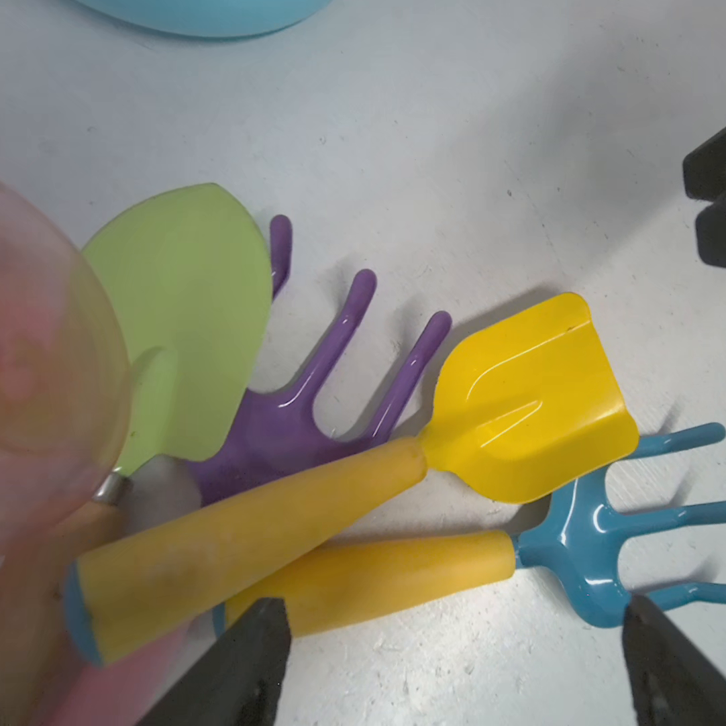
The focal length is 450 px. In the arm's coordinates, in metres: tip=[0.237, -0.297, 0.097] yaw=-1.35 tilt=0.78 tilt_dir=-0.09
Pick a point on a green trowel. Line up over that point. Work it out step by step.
Green trowel: at (192, 311)
Spot straight below the gripper: (362, 548)
Gap right in the image ~ -0.063 m
Gap up in the image ~ 0.075 m
Image right, in the arm's axes = (cos(yaw), sin(yaw)) = (cos(-1.35), sin(-1.35)) = (0.219, -0.976)
Image up, in the arm's axes = (-sin(yaw), cos(yaw)) = (0.976, 0.219)
Move = gap right * image right + gap up * image up = -0.063 * (0.219, -0.976) + 0.075 * (0.976, 0.219) = (0.059, 0.078) m
Goal = tip + move = (0.237, -0.297) + (0.059, 0.078) = (0.296, -0.219) m
Distance to move = sqrt(0.059**2 + 0.078**2) = 0.098 m
Lined up to begin with (within 0.02 m)? 0.098 >= 0.02, so no
